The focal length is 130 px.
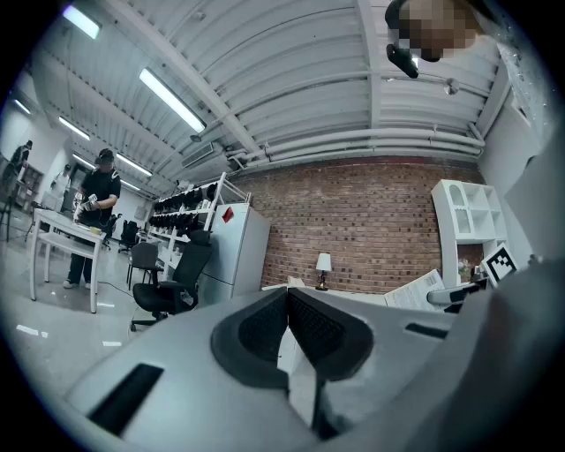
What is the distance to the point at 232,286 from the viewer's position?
115.4 cm

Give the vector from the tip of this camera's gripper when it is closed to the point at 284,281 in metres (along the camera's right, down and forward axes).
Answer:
(-0.002, 0.647, 1.443)

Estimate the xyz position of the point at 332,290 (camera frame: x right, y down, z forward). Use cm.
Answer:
(51.5, 70.8, 129.6)

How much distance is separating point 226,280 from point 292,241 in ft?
2.94

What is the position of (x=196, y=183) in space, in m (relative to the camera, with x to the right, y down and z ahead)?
(-2.401, -1.122, 3.180)

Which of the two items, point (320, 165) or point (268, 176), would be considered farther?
point (268, 176)

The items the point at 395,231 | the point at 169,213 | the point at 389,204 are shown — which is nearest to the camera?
the point at 395,231

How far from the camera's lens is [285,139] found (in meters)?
2.04

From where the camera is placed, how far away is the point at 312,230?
1618 millimetres

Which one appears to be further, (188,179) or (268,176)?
(188,179)

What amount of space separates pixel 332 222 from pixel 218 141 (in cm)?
250.1

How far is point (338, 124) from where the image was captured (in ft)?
5.22

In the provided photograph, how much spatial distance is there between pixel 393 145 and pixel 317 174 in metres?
1.16

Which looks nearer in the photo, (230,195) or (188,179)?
(230,195)

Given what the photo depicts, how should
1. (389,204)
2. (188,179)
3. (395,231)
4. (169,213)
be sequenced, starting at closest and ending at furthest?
1. (395,231)
2. (389,204)
3. (169,213)
4. (188,179)

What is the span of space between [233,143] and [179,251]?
83.16 inches

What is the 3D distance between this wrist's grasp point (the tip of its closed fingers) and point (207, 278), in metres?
1.52

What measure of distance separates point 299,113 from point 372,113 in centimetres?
96.7

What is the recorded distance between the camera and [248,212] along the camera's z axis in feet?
4.48

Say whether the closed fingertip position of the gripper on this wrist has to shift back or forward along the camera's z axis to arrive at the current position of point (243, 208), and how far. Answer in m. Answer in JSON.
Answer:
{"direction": "forward", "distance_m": 1.254}

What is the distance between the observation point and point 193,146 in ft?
7.51

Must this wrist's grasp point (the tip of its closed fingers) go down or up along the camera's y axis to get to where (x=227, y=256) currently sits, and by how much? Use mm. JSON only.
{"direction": "down", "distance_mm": 271}

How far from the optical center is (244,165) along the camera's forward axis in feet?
7.46

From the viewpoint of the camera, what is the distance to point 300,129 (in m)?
1.81

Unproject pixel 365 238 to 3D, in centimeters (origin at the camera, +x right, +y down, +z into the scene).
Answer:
(89.8, 16.4, 134.5)

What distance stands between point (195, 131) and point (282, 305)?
3.04 m

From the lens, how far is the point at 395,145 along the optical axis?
4.358ft
